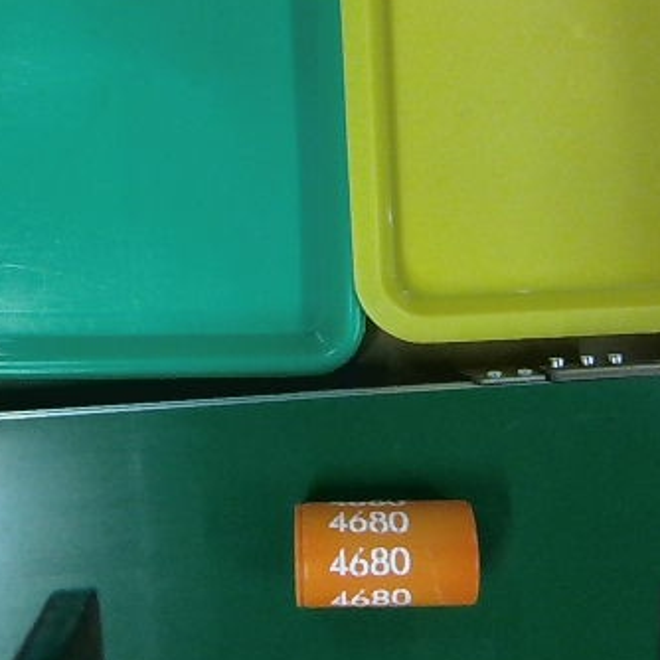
**Question:** How wide is the cylinder near (x=362, y=552) from the gripper's point of view in cm?
**Answer:** Roughly 4.7 centimetres.

**Question:** Tell me how far into the scene the cylinder near (x=362, y=552) sits, measured from the camera. Measure in cm.
**Answer:** Roughly 41.8 centimetres.

**Question:** Estimate the physical length of the cylinder near (x=362, y=552) from the picture. Measure in cm.
**Answer:** Roughly 8.4 centimetres.

